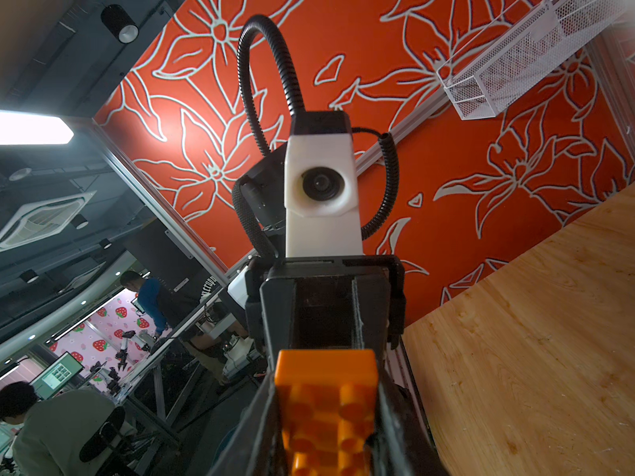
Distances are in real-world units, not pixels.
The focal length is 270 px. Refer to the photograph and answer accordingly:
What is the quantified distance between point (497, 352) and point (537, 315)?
0.108 metres

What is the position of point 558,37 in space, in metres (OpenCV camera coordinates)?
(0.430, -0.334, 0.449)

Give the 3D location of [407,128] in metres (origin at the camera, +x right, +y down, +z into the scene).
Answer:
(0.218, -0.247, 0.629)

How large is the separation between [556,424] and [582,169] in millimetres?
589

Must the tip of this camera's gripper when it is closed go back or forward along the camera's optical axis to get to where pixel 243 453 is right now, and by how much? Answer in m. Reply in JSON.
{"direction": "back", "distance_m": 0.033}

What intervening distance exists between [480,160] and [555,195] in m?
0.225

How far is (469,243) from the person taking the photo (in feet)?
2.358

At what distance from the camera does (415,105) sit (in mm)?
625

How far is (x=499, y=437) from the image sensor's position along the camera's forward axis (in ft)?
1.384

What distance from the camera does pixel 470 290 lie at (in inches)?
27.28

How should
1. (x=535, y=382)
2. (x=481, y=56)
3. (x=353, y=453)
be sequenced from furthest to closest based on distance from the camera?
(x=481, y=56) → (x=535, y=382) → (x=353, y=453)

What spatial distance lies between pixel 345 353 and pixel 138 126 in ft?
2.600

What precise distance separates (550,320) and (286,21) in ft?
2.615

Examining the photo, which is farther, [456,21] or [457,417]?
[456,21]

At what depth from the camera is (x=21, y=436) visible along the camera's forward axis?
1.686m

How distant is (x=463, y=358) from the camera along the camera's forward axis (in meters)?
0.563

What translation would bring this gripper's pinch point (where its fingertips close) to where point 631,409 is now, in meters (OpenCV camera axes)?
(0.416, 0.165, 0.248)

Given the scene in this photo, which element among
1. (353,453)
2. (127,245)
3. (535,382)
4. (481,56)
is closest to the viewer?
(353,453)

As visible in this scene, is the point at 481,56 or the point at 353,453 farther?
the point at 481,56

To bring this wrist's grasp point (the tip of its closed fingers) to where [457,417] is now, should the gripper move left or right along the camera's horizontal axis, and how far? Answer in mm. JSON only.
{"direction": "right", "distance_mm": 254}

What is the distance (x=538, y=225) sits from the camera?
691 mm

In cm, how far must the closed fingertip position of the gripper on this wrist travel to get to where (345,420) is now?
1.4

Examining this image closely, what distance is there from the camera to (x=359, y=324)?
11.8 centimetres

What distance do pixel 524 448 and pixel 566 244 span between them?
1.433 ft

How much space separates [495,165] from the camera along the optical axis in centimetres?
65.7

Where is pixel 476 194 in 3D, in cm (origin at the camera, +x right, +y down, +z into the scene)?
(41.8, -10.7, 68.1)
